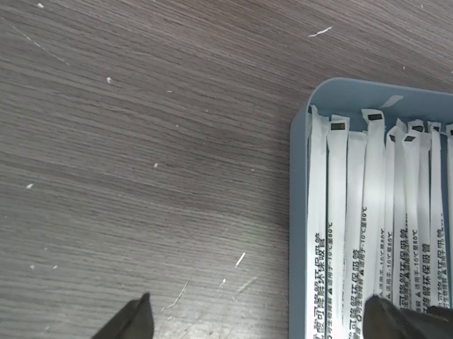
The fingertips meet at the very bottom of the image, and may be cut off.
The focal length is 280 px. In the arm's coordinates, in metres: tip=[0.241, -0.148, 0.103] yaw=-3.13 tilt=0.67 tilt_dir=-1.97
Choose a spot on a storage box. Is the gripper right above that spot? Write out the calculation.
Storage box: at (341, 97)
Going straight down, the gripper lands at: (207, 263)
Offset right in the image ~ 0.087 m
Offset up in the image ~ 0.106 m
Image right, in the arm's axes = (cos(yaw), sin(yaw)) = (cos(-3.13), sin(-3.13)) = (-1.000, -0.012)
Image up, in the arm's axes = (-sin(yaw), cos(yaw)) = (0.012, -1.000)
Move = offset right * image right + offset up * image up = 0.087 * (-1.000, -0.012) + 0.106 * (0.012, -1.000) = (-0.086, -0.107) m
Goal = tip + move = (0.241, -0.148) + (-0.086, -0.107) = (0.155, -0.255) m
Distance to move = sqrt((-0.086)**2 + (-0.107)**2) = 0.137 m
Lined up (within 0.02 m)? 0.137 >= 0.02, so no
